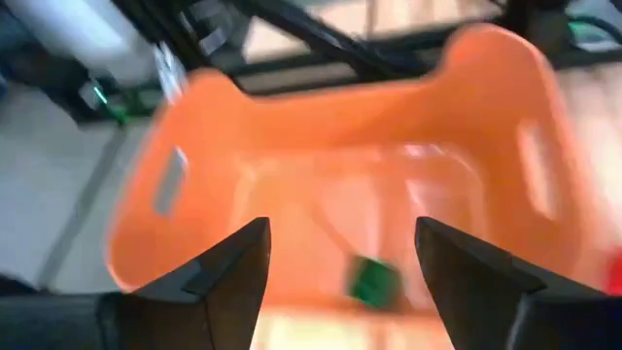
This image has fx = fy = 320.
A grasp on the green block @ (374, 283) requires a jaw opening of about 3.9 centimetres.
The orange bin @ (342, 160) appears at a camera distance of 32.3 centimetres.
